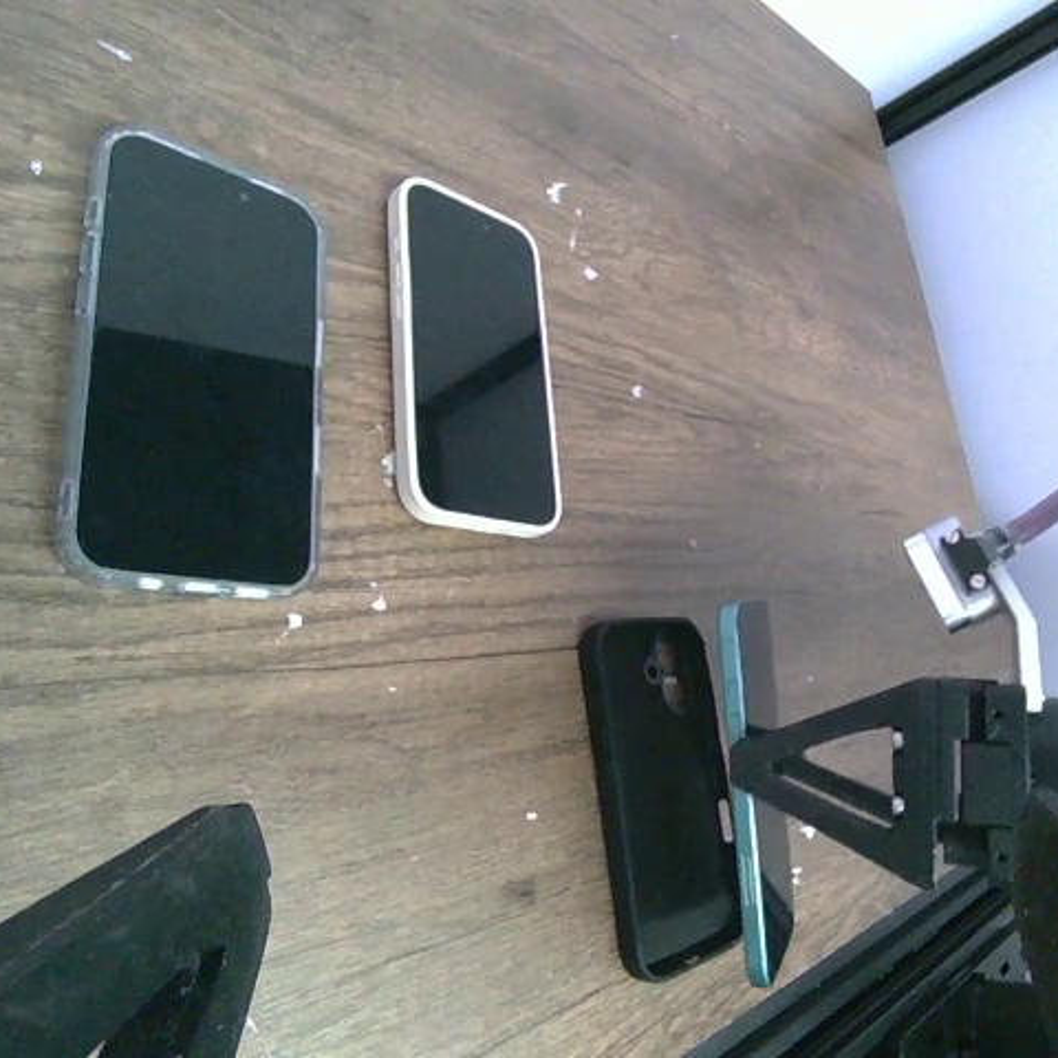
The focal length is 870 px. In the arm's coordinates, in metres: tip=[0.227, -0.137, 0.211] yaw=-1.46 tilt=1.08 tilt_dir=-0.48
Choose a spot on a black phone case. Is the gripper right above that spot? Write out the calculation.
Black phone case: at (653, 805)
Where the gripper would land: (84, 877)
Offset right in the picture ≈ 0.215 m
Offset up in the picture ≈ 0.030 m
Picture right, in the arm's axes = (cos(yaw), sin(yaw)) = (cos(-1.46), sin(-1.46)) = (0.111, -0.994)
Picture up, in the arm's axes = (-sin(yaw), cos(yaw)) = (0.994, 0.111)
Move = offset right * picture right + offset up * picture up = 0.215 * (0.111, -0.994) + 0.030 * (0.994, 0.111) = (0.054, -0.210) m
Target = tip + move = (0.227, -0.137) + (0.054, -0.210) = (0.281, -0.347) m
Length of the move = sqrt(0.054^2 + (-0.210)^2) = 0.217 m
Lined up (within 0.02 m)? 0.217 >= 0.02, so no
